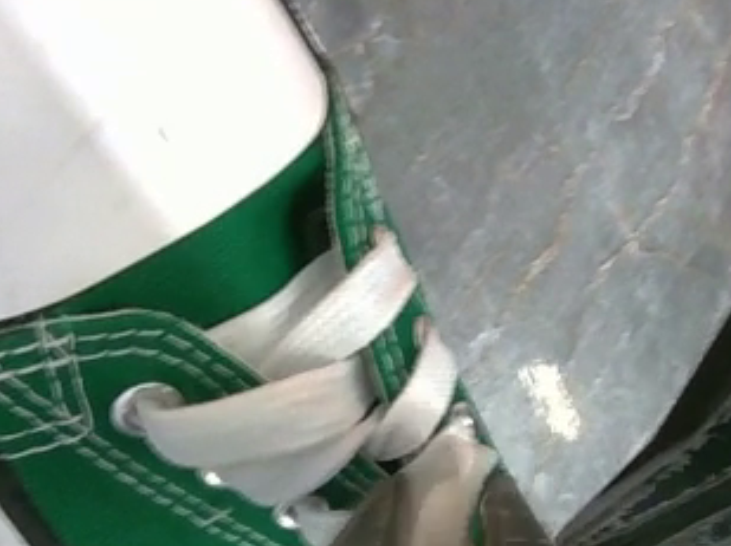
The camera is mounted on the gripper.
Question: Tell me: point column 647, row 190 or point column 164, row 180, which is nearer the camera?
Answer: Point column 164, row 180.

Question: What's the length of the vector from point column 564, row 105 to point column 256, row 121?
Answer: 154 millimeters.

Question: Which of these two is further from the camera: point column 564, row 105, point column 391, row 372?
Answer: Point column 564, row 105.

